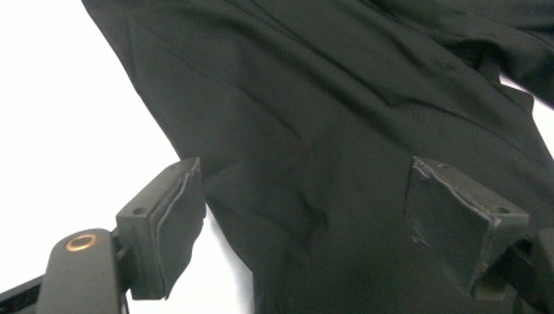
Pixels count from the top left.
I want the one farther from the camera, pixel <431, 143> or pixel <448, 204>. pixel <431, 143>
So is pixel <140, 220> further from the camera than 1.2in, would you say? yes
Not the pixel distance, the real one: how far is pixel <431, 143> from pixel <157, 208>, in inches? approximately 8.3in
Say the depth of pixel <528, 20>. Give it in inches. approximately 10.1in
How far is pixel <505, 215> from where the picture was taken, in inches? approximately 2.4in
